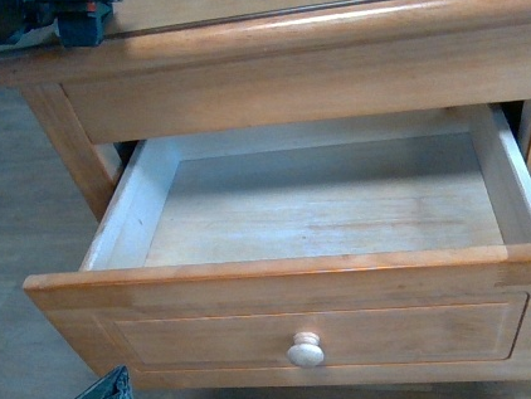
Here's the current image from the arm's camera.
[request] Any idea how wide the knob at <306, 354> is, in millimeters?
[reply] approximately 21 millimeters
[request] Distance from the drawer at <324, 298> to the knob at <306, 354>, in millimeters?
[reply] approximately 45 millimeters
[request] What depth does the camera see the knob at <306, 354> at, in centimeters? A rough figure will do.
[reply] approximately 34 centimeters
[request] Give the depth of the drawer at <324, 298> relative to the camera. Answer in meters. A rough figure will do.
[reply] approximately 0.32 meters
